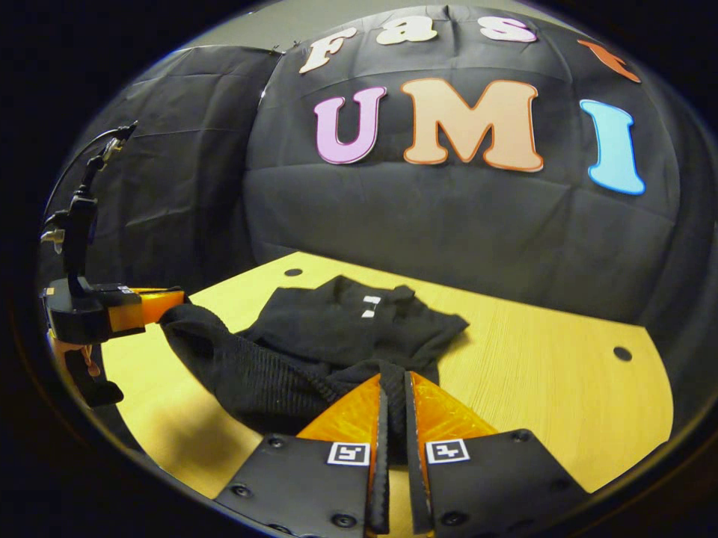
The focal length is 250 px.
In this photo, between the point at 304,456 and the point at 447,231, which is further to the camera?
the point at 447,231

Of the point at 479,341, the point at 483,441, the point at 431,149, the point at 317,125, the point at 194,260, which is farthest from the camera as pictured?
the point at 194,260

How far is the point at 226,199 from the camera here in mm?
886

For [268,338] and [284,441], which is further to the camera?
[268,338]

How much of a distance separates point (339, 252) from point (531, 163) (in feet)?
1.982

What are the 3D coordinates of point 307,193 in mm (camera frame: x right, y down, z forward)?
(-172, -285, 770)

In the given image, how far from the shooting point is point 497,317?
392 mm

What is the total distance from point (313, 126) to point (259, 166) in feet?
0.994

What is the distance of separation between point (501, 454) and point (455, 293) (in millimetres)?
485

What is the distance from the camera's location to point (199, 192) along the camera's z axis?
0.760 metres

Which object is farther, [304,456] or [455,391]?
[455,391]

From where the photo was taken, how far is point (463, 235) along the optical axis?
55.1cm

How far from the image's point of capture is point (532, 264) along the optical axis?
470 mm

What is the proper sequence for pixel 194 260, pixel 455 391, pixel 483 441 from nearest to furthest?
pixel 483 441 < pixel 455 391 < pixel 194 260

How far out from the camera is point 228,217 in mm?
917

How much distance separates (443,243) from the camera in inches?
22.99

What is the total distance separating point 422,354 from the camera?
0.980ft

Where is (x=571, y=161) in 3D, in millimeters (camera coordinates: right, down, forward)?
(453, -295, 344)

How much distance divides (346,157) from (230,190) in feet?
1.787

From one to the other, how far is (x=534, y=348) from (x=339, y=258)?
0.608 m

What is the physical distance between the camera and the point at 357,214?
69.5 centimetres

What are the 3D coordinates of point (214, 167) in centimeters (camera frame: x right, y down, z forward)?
(-58.6, -47.1, 77.7)

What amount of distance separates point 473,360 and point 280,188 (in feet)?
2.788
